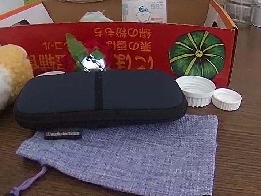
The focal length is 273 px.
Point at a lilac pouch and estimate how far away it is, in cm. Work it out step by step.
Pixel: (130, 156)
Edges: (16, 151), (215, 162)
Span in the image = sqrt((215 - 16)^2 + (162 - 151)^2) = 199 px
Physical span: about 14.6 cm
Distance = focal length * physical span / span in the image = 273 * 14.6 / 199 = 20.0 cm
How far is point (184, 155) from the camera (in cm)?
19.1
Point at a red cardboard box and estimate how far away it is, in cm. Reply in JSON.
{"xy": [145, 43], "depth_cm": 26.4}
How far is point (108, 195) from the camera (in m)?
0.171
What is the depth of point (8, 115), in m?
0.257
